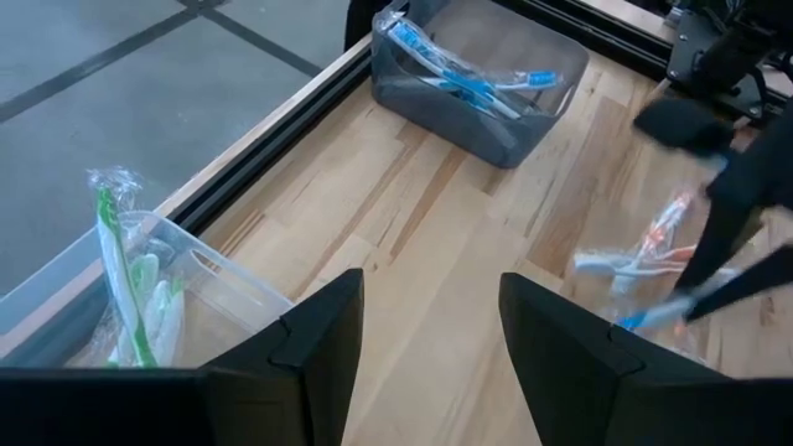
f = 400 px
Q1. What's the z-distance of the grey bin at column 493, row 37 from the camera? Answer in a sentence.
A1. The camera is separated from the grey bin by 465 mm.

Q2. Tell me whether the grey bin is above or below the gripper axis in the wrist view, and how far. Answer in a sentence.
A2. According to the wrist camera, the grey bin sits relative to the claw's center line at 103 mm up.

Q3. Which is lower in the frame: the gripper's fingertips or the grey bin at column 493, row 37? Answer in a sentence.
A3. The gripper's fingertips are lower in the frame.

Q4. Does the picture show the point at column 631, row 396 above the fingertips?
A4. No.

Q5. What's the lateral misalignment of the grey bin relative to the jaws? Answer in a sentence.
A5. Laterally, the grey bin lies away from the gripper tips by 99 mm to the right.

